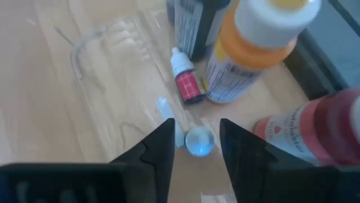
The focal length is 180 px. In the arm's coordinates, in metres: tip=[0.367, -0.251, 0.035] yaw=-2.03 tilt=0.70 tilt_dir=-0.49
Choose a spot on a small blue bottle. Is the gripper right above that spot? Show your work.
Small blue bottle: at (198, 140)
Where the gripper would land: (196, 134)
Error right in the image ≈ 0.001 m
Error up in the image ≈ -0.004 m
Image right, in the arm's axes = (cos(yaw), sin(yaw)) = (cos(-2.03), sin(-2.03)) = (-0.443, -0.896)
Image up, in the arm's axes = (-sin(yaw), cos(yaw)) = (0.896, -0.443)
Move = error right · image right + error up · image up = 0.001 · (-0.443, -0.896) + (-0.004) · (0.896, -0.443) = (-0.004, 0.001) m
Goal = tip + move = (0.367, -0.251) + (-0.004, 0.001) = (0.363, -0.250) m
Distance to move = √((-0.004)² + 0.001²) = 0.004 m
Lined up (within 0.02 m)? 0.004 < 0.02, so yes
